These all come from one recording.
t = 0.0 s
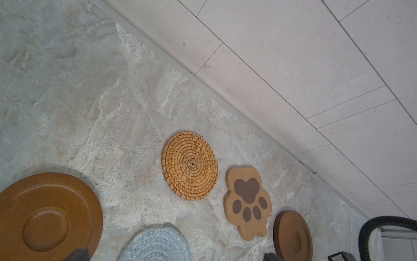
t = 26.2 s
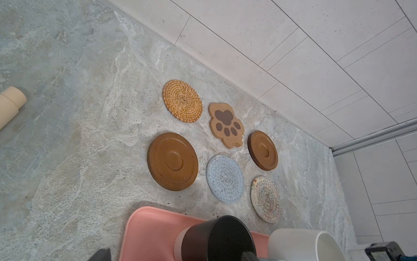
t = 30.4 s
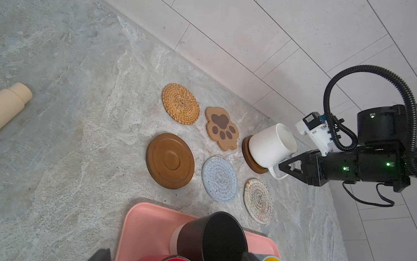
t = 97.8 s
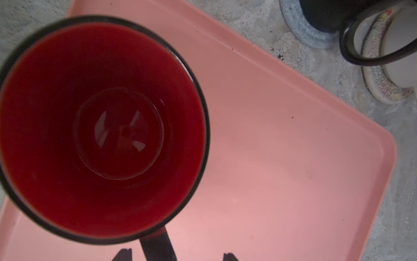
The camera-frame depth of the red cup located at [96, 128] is 14.1 cm.
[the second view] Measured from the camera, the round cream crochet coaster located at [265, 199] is 48.0 cm away.
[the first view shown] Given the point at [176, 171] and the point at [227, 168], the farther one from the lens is the point at [227, 168].
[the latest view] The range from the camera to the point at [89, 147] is 13.7 cm.
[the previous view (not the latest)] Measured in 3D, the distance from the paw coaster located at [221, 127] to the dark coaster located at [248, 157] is 11.1 cm.
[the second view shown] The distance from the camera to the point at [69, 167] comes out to 24.6 cm.
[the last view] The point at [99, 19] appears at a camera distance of 7.2 cm.
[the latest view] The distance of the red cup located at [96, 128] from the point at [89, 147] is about 1.5 cm.
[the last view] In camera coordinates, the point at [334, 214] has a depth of 25.6 cm.
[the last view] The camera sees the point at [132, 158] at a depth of 15.1 cm.
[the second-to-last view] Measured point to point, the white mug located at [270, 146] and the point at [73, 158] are 44.4 cm apart.
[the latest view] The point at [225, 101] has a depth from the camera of 19.3 cm.
